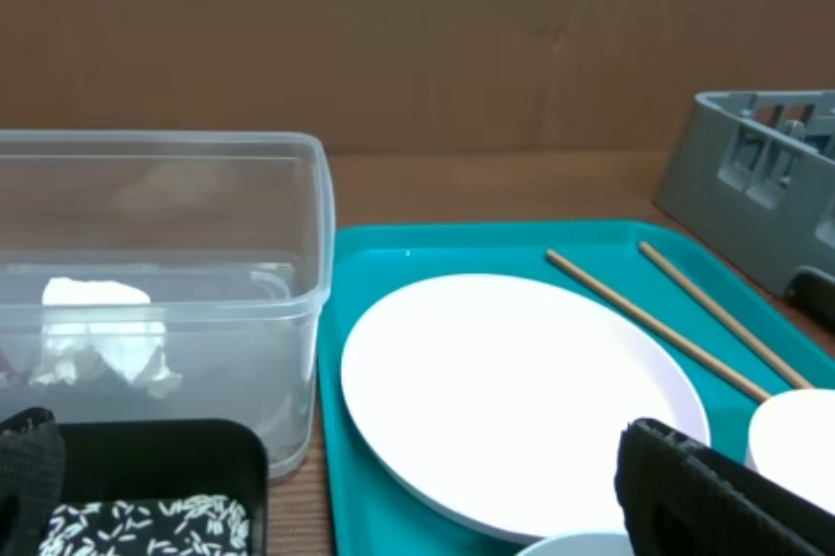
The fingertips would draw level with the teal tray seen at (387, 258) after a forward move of 317mm.
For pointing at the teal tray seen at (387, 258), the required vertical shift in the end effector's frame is down.
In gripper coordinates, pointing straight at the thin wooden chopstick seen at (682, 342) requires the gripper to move down.
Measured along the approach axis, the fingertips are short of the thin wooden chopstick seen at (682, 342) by 223mm.
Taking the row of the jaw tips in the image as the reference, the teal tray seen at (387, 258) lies above it.
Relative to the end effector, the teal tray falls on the right.
